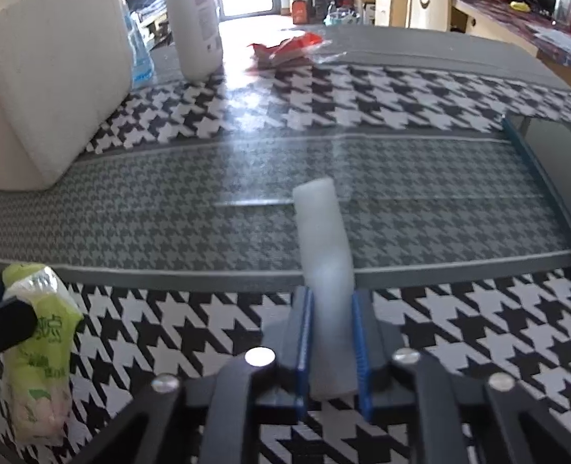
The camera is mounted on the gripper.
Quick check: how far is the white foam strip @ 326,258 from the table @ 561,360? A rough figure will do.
126 millimetres
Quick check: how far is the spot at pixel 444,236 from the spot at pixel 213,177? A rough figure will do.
142 millimetres
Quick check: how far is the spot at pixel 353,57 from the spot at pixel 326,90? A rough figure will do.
88 millimetres
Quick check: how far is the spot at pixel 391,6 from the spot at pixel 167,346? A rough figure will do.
1798 millimetres
